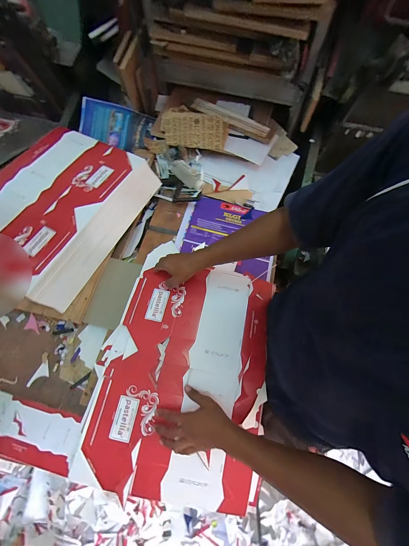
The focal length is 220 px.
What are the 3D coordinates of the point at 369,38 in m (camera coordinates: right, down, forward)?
(0.483, -0.684, 0.644)

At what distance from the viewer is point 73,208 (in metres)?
0.676

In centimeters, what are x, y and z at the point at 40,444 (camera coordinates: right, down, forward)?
(-72.5, 75.7, 97.4)

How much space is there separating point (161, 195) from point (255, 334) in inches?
23.51

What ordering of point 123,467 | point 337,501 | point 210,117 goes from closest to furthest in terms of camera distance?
1. point 337,501
2. point 123,467
3. point 210,117

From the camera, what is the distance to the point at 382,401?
8.27 inches

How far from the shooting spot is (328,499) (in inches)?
12.03

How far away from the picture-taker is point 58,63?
0.919 m

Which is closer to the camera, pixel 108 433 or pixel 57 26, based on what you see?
pixel 108 433

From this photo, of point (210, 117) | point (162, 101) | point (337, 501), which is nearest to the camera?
point (337, 501)

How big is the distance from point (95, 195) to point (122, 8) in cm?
71.5

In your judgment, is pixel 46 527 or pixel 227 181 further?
pixel 46 527

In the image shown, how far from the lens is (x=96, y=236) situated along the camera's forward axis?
68.9 cm

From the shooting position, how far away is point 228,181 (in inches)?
34.22

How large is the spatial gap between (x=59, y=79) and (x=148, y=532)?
2083 mm

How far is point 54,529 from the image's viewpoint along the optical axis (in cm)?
101.0

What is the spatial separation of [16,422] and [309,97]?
5.886 ft

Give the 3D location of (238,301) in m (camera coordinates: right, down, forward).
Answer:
(0.097, 0.080, 0.626)

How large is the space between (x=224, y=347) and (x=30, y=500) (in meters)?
1.363

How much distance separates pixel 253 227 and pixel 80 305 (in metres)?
0.543

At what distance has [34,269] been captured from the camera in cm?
59.4

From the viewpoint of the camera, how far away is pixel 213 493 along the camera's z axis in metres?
0.484
